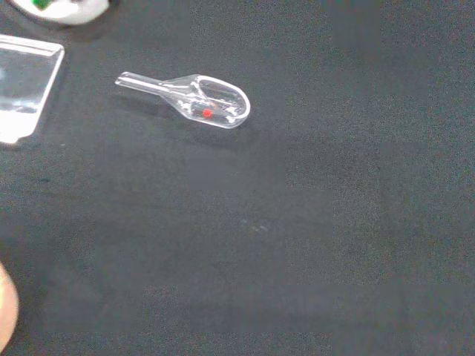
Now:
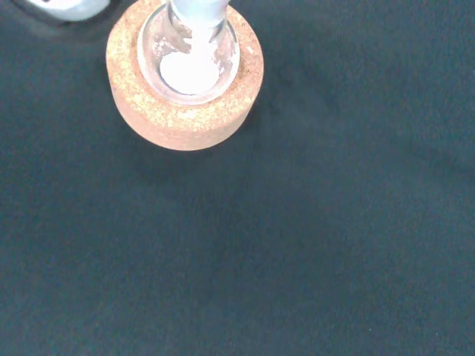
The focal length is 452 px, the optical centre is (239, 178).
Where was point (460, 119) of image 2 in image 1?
[234, 270]
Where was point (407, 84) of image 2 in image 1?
[177, 253]
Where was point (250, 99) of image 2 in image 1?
out of view
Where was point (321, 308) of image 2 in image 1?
out of view
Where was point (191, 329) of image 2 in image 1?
out of view
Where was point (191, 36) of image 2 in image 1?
out of view
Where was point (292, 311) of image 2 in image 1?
out of view
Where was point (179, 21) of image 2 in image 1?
out of view
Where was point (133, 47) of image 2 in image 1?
out of view
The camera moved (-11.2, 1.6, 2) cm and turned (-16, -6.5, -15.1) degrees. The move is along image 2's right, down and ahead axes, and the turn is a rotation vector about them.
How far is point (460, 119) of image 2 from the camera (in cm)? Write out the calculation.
In image 1: (234, 270)
Lens distortion: small
Without the rotation = (234, 270) rotated by (16, 6.5, 15.1) degrees = (278, 146)
Parallax in x = 278 - 460 = -182 px
Pixels from centre = 278 - 239 = 39 px
Depth = (focal length * move right - pixels from centre * move ahead) / parallax = (452 * (-11.2) - 39 * 2) / (-182) = (-5062.4 - 78) / (-182) = -5140.4 / (-182) = 28.2 cm
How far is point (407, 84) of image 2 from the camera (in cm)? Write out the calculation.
In image 1: (177, 253)
Lens distortion: small
Without the rotation = (177, 253) rotated by (16, 6.5, 15.1) degrees = (228, 115)
Parallax in x = 228 - 407 = -179 px
Pixels from centre = 228 - 239 = -11 px
Depth = (focal length * move right - pixels from centre * move ahead) / parallax = (452 * (-11.2) - (-11) * 2) / (-179) = (-5062.4 - (-22)) / (-179) = -5040.4 / (-179) = 28.2 cm
